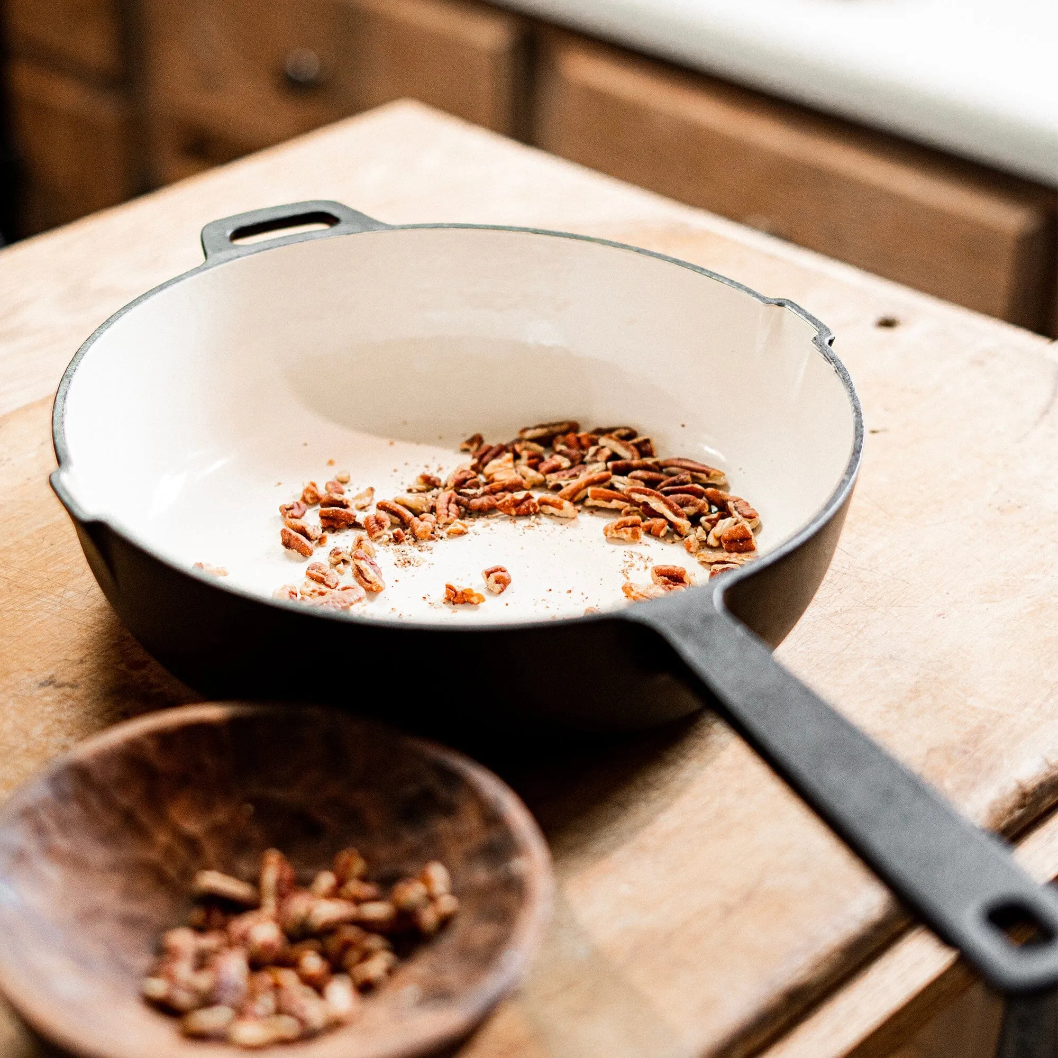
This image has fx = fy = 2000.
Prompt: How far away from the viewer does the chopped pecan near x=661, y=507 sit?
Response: about 27.7 inches

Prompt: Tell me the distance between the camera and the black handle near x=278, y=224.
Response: about 30.6 inches

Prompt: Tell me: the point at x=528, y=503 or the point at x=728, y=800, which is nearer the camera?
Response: the point at x=728, y=800

